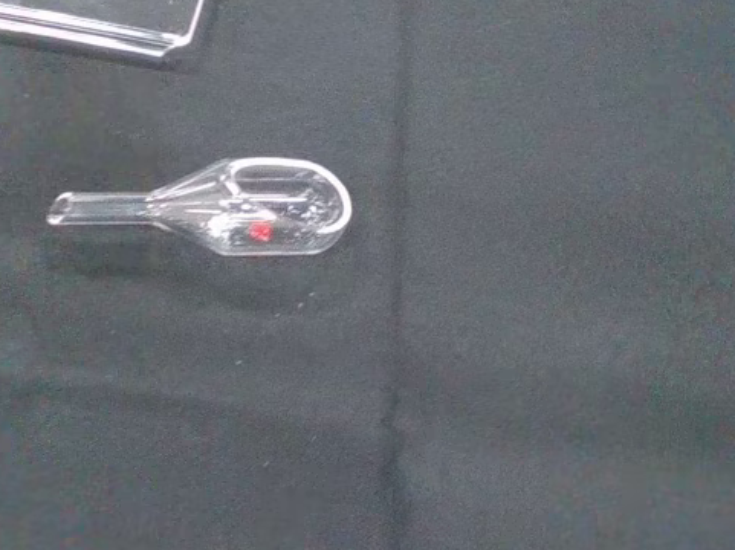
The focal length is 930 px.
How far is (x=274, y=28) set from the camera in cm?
41.4

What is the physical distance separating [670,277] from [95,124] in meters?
0.234

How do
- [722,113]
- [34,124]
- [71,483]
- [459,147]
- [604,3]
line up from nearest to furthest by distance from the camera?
1. [71,483]
2. [34,124]
3. [459,147]
4. [722,113]
5. [604,3]

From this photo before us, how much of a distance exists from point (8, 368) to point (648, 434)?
217 millimetres

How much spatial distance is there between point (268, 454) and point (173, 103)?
158 mm

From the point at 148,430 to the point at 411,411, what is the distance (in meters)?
0.087

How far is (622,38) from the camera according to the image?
1.453 feet

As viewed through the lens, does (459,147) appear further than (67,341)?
Yes

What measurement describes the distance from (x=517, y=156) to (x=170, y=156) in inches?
5.62

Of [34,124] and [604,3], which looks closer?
[34,124]

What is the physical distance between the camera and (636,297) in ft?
1.178

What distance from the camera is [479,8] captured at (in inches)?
17.37

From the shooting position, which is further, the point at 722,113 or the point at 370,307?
the point at 722,113

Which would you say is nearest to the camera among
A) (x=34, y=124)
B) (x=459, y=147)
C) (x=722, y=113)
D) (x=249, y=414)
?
(x=249, y=414)

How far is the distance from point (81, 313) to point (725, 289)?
242 millimetres

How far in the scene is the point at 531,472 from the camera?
1.026ft

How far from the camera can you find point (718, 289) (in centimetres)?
36.7

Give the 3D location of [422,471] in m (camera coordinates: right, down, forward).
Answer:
(0.018, 0.064, 0.308)

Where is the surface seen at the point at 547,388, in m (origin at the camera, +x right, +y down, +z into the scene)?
(0.063, 0.040, 0.331)

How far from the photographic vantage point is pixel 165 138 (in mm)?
370

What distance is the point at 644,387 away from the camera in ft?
1.108

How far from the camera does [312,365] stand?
323 mm

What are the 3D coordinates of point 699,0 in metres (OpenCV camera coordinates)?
(0.165, -0.137, 0.467)
